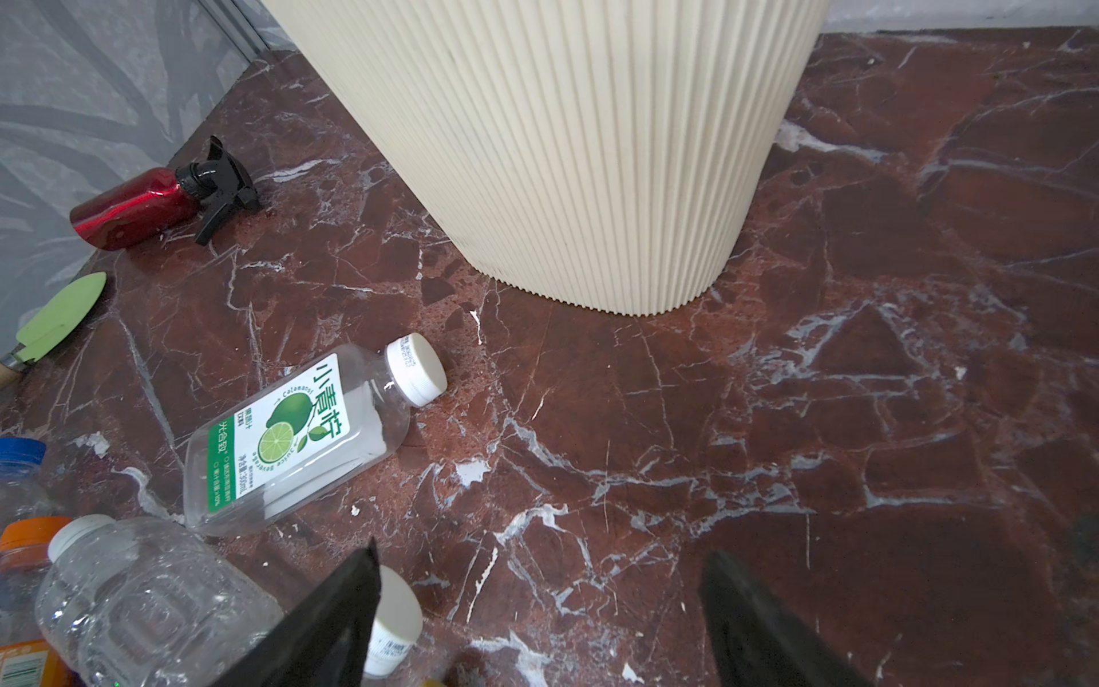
> How wide is the labelled bottle near (326, 421) from the gripper's point of view? In cm, please.
About 7.0 cm
> I want to know how far the labelled bottle near (326, 421) is from the camera. In cm, please.
About 21.7 cm
> Depth estimate for the cream slatted bin near (574, 127), please. In cm, please.
About 12.4 cm
> what is distance between the cream slatted bin near (574, 127) and the labelled bottle near (326, 421)
In cm, please.
About 19.1 cm
